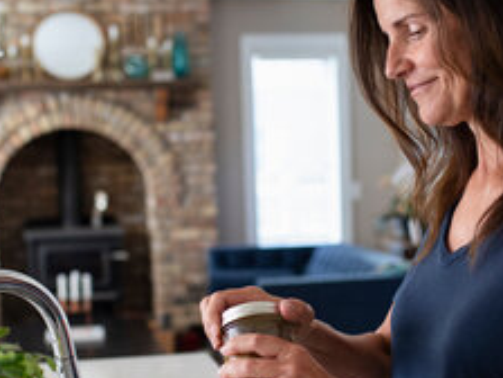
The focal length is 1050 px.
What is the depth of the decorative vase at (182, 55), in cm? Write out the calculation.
Edges: (179, 32), (181, 78)
True size ≈ 34.3 cm
Size in pixels = √((181 - 179)² + (78 - 32)²) = 46 px
Depth = focal length × true size / size in pixels = 1050 × 34.3 / 46 = 782.9 cm
